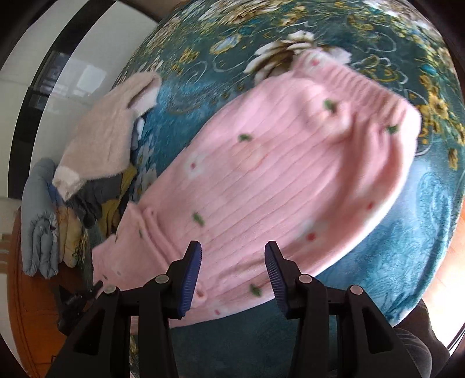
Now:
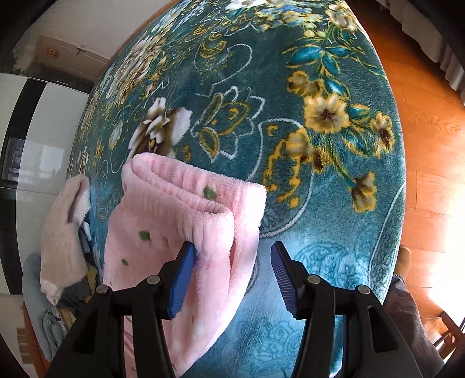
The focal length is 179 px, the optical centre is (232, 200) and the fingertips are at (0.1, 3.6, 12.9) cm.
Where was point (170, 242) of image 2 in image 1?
[360, 122]
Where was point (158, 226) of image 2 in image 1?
[352, 102]
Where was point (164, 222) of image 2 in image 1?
[364, 100]
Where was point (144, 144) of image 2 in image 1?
[283, 56]
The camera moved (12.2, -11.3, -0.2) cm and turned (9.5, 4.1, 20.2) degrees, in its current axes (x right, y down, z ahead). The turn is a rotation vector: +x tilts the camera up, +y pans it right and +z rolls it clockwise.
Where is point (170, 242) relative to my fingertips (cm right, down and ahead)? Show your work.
Same point in image 1: (360, 122)
Lens distortion: too large to triangulate
Estimated depth ≈ 14.0 cm
Right of the camera ≈ -5.1 cm
Down from the camera ≈ 3.5 cm
From the fingertips = (right, down, depth) - fingertips = (-5.1, 3.5, 14.0) - (0.1, 3.6, 12.9) = (-5.2, -0.1, 1.1) cm
Is that point where the fingertips would close? no
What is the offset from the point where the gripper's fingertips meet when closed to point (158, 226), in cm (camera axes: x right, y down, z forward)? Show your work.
Same point in image 1: (352, 102)
Lens distortion: too large to triangulate
Estimated depth ≈ 14.3 cm
Right of the camera ≈ -6.3 cm
Down from the camera ≈ 2.3 cm
From the fingertips = (right, down, depth) - fingertips = (-6.3, 2.3, 14.3) - (0.1, 3.6, 12.9) = (-6.4, -1.3, 1.4) cm
Is that point where the fingertips would close? no
